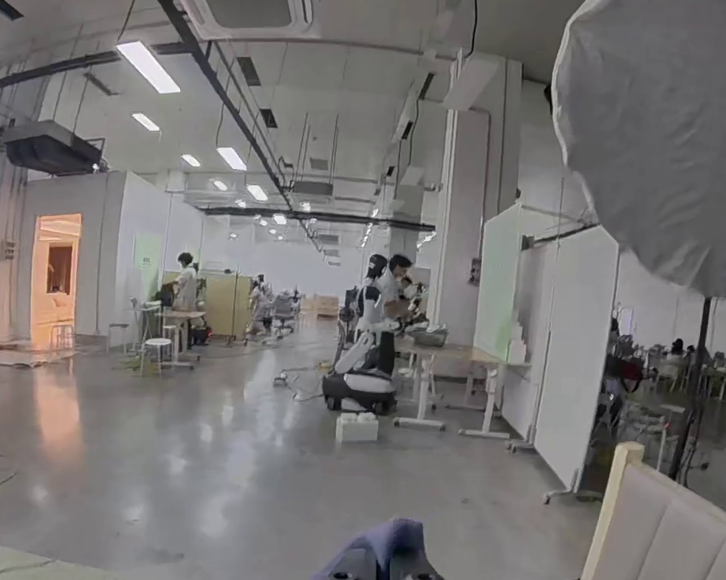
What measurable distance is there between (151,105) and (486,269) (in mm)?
6247

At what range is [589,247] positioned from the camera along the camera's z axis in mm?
2583

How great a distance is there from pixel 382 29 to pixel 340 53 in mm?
904

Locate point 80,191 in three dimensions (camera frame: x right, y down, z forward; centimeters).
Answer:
(-478.8, -192.7, 616.4)

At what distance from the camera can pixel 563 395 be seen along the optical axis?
2.68 m

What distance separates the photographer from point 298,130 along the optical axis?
7632 mm

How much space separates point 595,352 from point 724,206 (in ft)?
6.15

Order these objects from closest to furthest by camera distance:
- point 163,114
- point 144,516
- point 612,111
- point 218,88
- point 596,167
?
point 612,111
point 596,167
point 144,516
point 218,88
point 163,114

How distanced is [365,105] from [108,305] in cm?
551.0

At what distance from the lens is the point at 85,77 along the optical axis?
569.0 centimetres

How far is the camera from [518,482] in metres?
2.51

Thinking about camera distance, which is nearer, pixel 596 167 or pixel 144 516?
pixel 596 167

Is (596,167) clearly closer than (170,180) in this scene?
Yes

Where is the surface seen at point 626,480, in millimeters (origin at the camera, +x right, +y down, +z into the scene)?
(593, 396, 745)

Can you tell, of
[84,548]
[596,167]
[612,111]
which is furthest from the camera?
[84,548]

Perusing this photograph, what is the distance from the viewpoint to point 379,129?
25.184ft

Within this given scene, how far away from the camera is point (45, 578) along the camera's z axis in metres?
0.62

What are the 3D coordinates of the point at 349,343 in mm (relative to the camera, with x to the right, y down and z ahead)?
(-144, 570, 4490)

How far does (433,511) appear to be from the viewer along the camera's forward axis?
2.09m

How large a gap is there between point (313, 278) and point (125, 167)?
4057 mm

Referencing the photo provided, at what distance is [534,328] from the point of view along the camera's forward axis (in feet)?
11.46

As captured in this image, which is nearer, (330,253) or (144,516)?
(144,516)

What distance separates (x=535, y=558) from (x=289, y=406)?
9.589 feet
